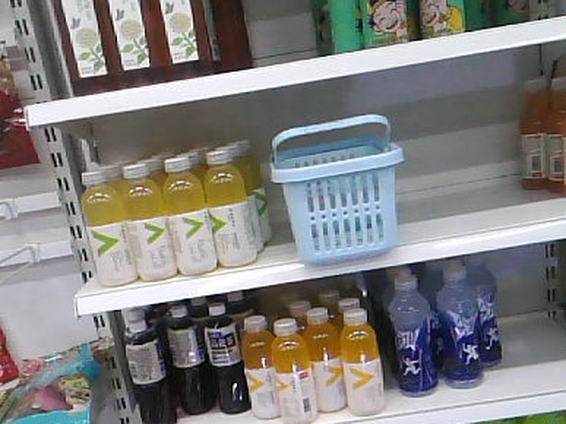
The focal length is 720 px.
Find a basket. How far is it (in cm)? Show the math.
Location: (338, 183)
Endpoints: (286, 200), (394, 180)
Size in pixels = √((394 − 286)² + (200 − 180)²) = 110 px
Real size ≈ 16.1 cm
Distance from the camera = focal length × real size ÷ size in pixels = 720 × 16.1 ÷ 110 = 105.4 cm
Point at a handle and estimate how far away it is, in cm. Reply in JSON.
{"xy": [364, 120], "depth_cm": 103.7}
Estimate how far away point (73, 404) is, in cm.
126.4
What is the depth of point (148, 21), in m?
1.063
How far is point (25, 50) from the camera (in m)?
1.352
